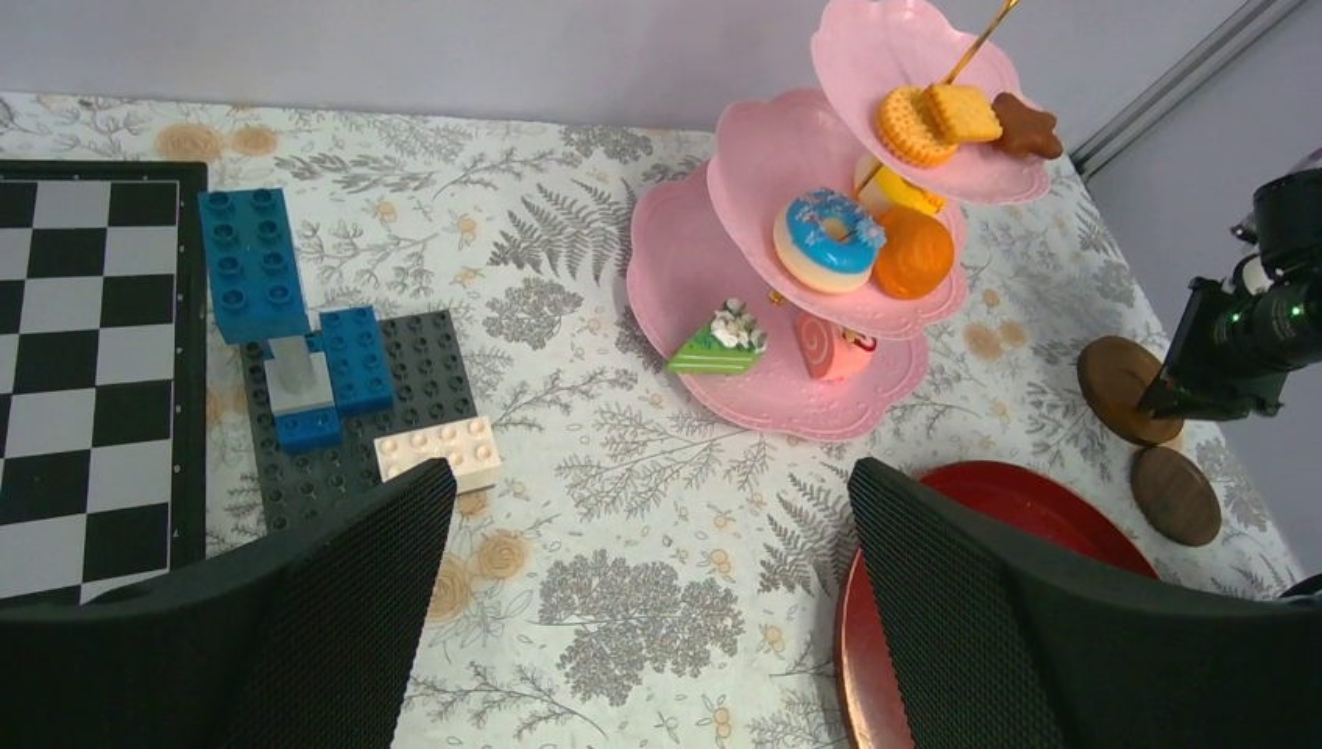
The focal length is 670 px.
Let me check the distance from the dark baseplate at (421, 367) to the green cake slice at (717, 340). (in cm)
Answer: ~19.7 cm
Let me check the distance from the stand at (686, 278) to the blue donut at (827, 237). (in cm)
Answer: ~15.0 cm
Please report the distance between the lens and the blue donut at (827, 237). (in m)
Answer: ~0.403 m
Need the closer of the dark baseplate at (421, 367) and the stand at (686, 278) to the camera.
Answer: the dark baseplate
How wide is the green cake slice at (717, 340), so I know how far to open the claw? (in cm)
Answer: ~5.6 cm
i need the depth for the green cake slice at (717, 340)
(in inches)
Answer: ~18.4 in
